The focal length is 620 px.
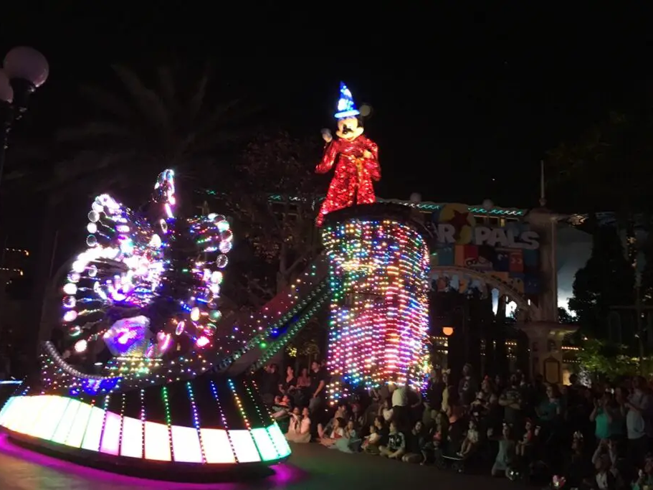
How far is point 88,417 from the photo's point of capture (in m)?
8.62

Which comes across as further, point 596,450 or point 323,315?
point 323,315

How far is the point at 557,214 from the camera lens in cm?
2579

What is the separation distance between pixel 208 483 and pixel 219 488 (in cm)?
32

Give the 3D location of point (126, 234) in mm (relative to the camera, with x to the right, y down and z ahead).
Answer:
(-2918, -147, 8939)

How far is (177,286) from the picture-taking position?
8862 millimetres

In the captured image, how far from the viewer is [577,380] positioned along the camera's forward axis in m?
13.0

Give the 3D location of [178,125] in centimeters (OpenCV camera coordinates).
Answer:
(-429, -348, 1783)

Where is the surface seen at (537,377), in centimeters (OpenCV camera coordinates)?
(412, 258, 1217)

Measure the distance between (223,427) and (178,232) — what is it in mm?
2837

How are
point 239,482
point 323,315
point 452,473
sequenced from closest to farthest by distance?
1. point 239,482
2. point 452,473
3. point 323,315

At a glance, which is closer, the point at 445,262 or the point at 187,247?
the point at 187,247

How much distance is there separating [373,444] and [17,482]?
240 inches

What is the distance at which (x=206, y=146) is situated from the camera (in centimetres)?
1822

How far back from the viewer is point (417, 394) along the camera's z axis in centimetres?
1163

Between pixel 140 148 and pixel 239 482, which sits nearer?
pixel 239 482

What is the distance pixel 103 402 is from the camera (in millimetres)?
8529

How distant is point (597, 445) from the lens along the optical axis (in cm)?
953

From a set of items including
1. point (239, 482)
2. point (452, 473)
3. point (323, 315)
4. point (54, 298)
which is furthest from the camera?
point (54, 298)

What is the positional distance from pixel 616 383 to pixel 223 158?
1287cm

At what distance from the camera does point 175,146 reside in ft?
58.2

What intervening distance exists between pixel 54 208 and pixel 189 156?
7.45m

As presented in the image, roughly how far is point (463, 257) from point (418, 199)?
298cm
